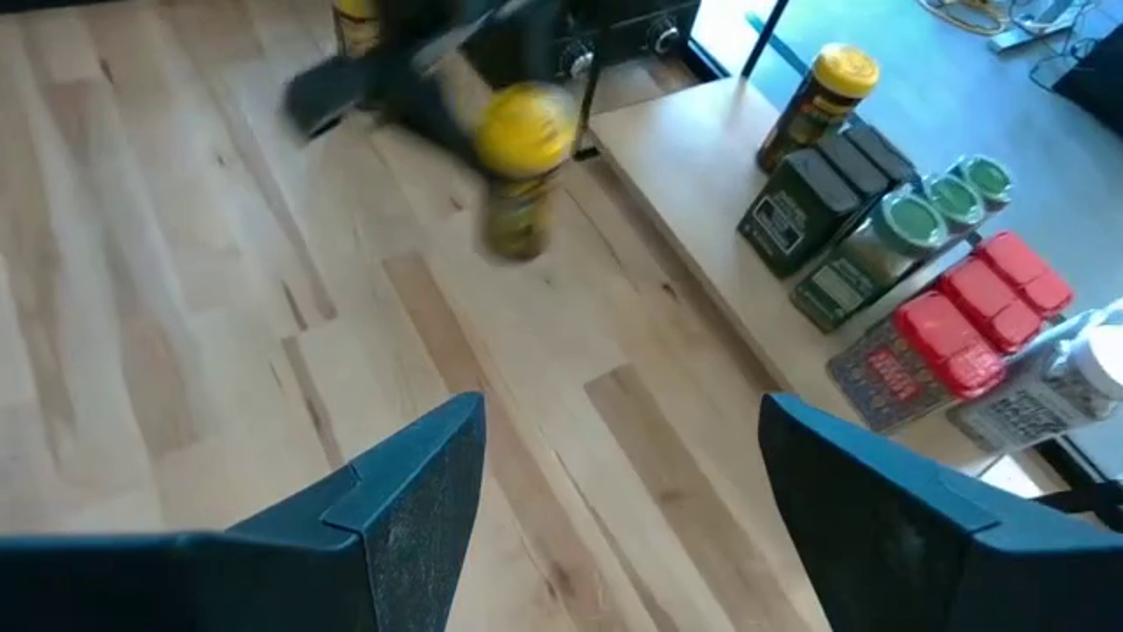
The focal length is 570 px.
> is the green-lidded jar at pixel (899,236) thinner than 2 cm across
no
> Calculate the distance from the green lid at pixel (953,199) to the green-lidded jar at pixel (899,236). In centimeters, please. Number only.
5.7
> What distance is the green-lidded jar at pixel (899,236) from the camera at? In centimeters, please. Number only.
34.3
> How long is the green-lidded jar at pixel (899,236)? In centimeters, please. Number only.
11.0
> Tell me the distance from the viewpoint to the green lid at pixel (953,199). In centimeters, please. Number only.
36.2
